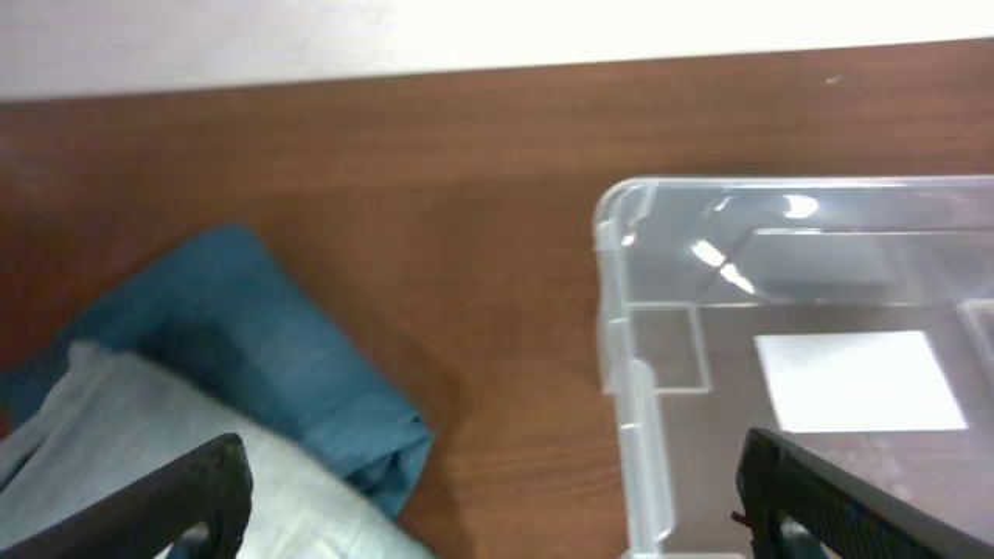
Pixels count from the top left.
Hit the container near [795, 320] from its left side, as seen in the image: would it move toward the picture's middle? No
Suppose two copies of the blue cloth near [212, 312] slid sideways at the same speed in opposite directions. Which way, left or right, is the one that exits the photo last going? Right
